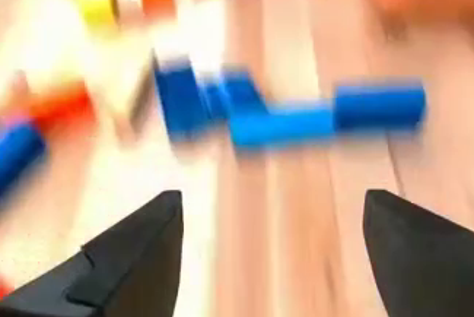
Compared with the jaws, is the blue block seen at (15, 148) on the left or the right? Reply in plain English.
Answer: Looks like left.
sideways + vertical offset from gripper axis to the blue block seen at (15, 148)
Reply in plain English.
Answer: It's 0.159 meters to the left and 0.067 meters down.
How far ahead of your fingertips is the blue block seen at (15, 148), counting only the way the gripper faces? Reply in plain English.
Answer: 0.206 meters from the fingertips.
